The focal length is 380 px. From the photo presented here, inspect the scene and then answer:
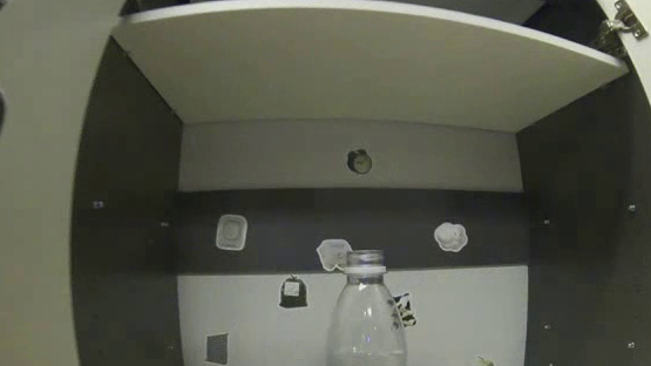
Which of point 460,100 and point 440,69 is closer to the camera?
point 440,69

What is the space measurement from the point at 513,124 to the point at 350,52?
11.84 inches

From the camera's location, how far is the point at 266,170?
0.491 m

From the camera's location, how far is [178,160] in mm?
478

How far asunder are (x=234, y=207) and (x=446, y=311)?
327 millimetres

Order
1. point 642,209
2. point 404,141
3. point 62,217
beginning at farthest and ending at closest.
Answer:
point 404,141
point 642,209
point 62,217

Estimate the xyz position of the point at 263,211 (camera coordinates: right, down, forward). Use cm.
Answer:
(-8.0, 4.0, 47.6)

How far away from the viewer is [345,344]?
243 mm

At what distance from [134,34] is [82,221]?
0.626 ft

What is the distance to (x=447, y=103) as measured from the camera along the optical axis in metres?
0.461

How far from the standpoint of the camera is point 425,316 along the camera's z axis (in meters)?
0.460

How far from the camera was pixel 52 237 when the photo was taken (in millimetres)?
172

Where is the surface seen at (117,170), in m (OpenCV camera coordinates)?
(-0.178, -0.021, 0.291)

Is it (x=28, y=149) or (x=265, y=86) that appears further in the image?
(x=265, y=86)

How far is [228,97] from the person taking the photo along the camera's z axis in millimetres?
439

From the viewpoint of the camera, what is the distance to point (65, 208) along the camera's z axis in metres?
0.190

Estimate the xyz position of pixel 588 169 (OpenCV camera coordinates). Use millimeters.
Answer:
(313, -37, 374)

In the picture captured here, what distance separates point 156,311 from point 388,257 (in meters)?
0.297

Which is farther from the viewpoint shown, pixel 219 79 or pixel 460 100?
pixel 460 100

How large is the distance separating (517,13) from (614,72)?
20.8 cm

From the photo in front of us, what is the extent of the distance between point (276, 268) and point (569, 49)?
0.445m

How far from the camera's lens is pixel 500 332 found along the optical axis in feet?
1.519

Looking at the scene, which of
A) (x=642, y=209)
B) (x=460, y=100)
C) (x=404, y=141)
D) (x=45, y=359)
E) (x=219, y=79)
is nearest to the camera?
(x=45, y=359)
